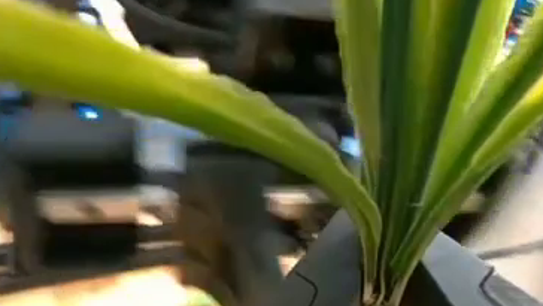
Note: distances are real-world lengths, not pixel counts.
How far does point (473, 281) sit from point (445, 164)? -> 2.0cm
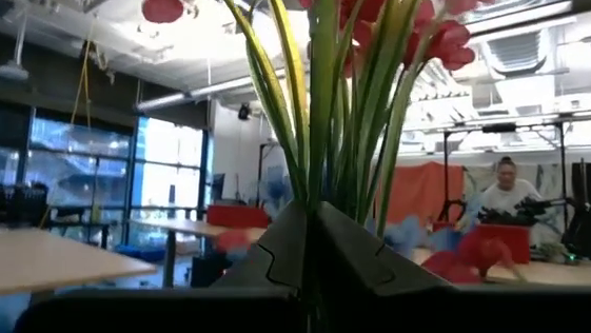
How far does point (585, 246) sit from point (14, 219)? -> 486.7cm
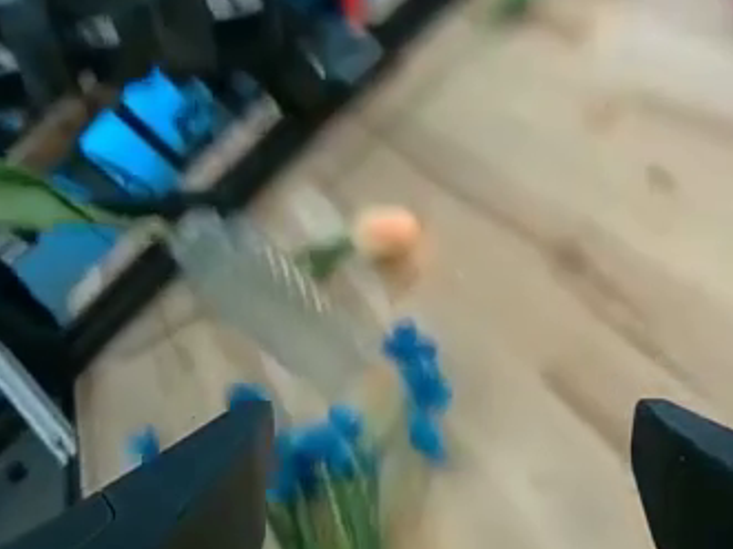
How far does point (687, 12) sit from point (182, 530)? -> 50.3cm
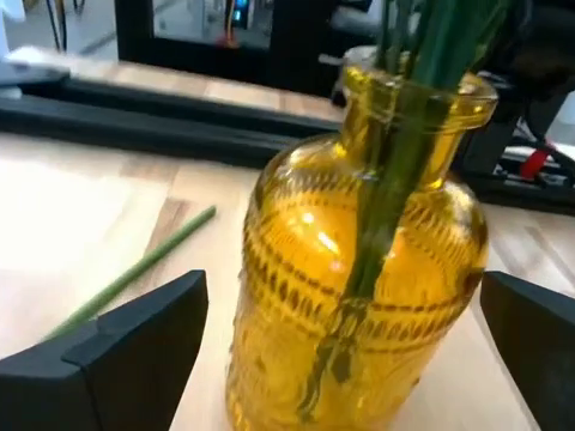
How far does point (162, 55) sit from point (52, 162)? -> 95.7cm
